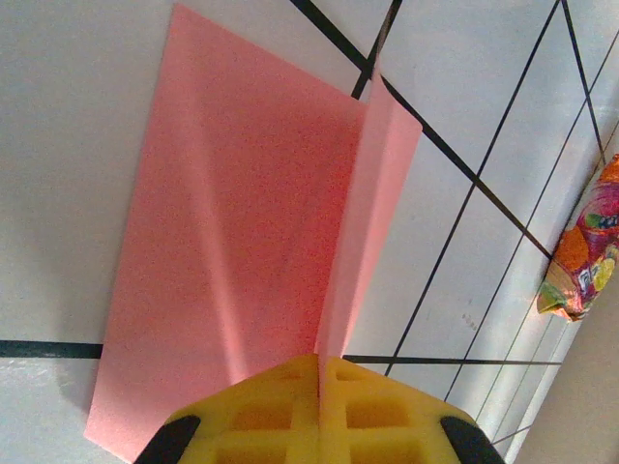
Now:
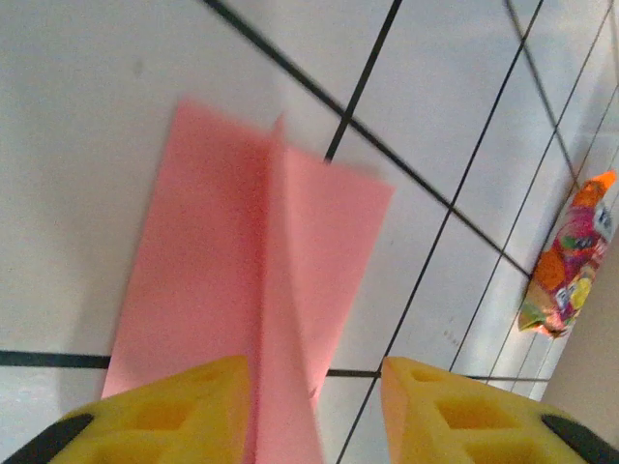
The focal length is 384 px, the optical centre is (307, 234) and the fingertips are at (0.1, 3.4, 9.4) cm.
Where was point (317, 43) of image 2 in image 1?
out of view
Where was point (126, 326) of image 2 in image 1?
[119, 309]
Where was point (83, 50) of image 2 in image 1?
out of view
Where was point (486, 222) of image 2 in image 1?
[511, 198]
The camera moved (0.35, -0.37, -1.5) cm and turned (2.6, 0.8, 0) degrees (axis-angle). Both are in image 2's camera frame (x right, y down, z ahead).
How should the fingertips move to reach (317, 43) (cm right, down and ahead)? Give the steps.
In image 1: out of view, so can't triangulate
Depth by eye ≈ 12.1 cm
Right of the camera = (x - centre x) * depth / focal length = (317 - 307) * 12.1 / 384 = 0.3 cm
Down from the camera = (y - centre y) * depth / focal length = (43 - 234) * 12.1 / 384 = -6.0 cm
Offset = (right, down, depth) - fingertips = (0.3, -6.0, 12.1) - (0.1, 3.4, 9.4) = (0.2, -9.4, 2.7) cm
Is that point where the fingertips would close? no
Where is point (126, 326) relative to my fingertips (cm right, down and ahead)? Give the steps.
In image 1: (119, 309)
Lens distortion: small
Without the rotation = (119, 309) rotated by (-2.6, -0.8, 0) degrees = (110, 328)
Shift in x = 110 - 126 = -16 px
Pixels from centre = 110 - 307 = -197 px
Depth = (focal length * move right - pixels from centre * move ahead) / shift = (384 * 0.35 - (-197) * (-1.5)) / (-16) = (134.4 - 295.5) / (-16) = -161.1 / (-16) = 10.1 cm
Right of the camera = (x - centre x) * depth / focal length = (126 - 307) * 10.1 / 384 = -4.8 cm
Down from the camera = (y - centre y) * depth / focal length = (326 - 234) * 10.1 / 384 = 2.4 cm
Offset = (right, down, depth) - fingertips = (-4.8, 2.4, 10.1) - (0.1, 3.4, 9.4) = (-4.9, -1.0, 0.7) cm
Is that point where the fingertips would close? maybe
